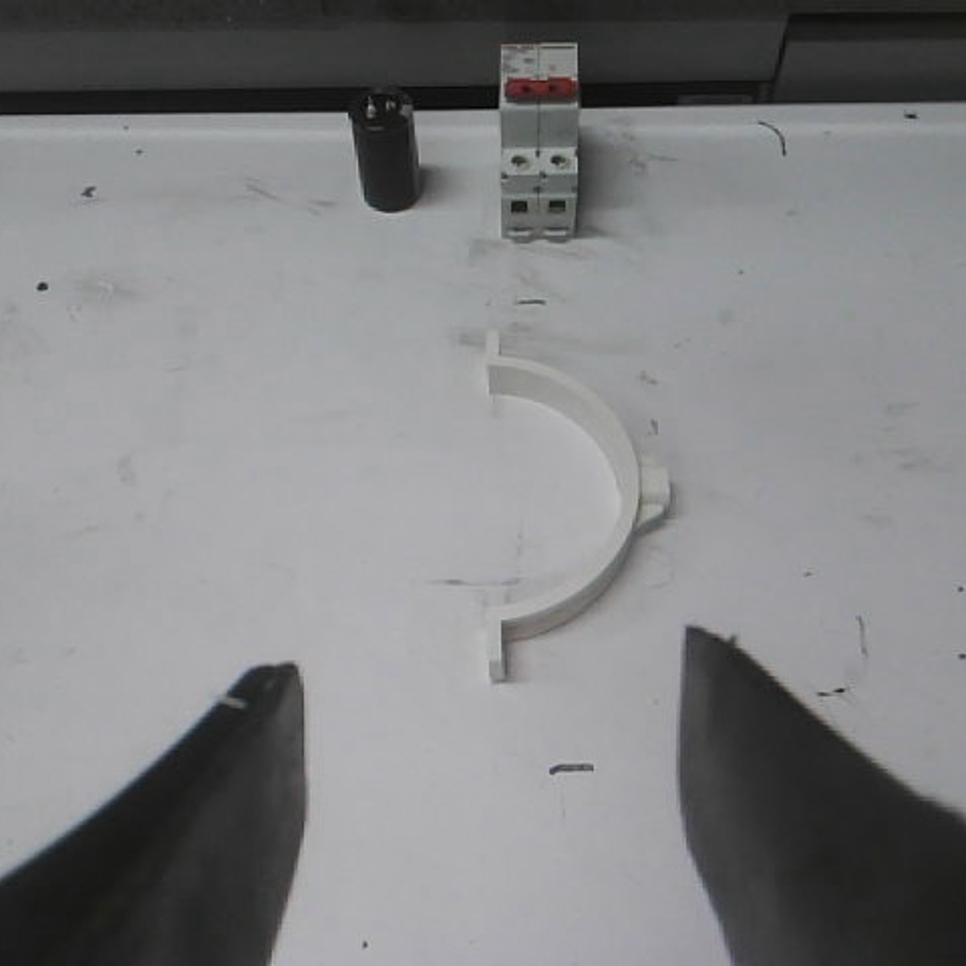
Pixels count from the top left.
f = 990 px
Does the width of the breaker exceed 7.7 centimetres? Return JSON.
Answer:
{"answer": false}
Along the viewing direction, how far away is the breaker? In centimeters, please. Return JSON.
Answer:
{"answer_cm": 44.1}
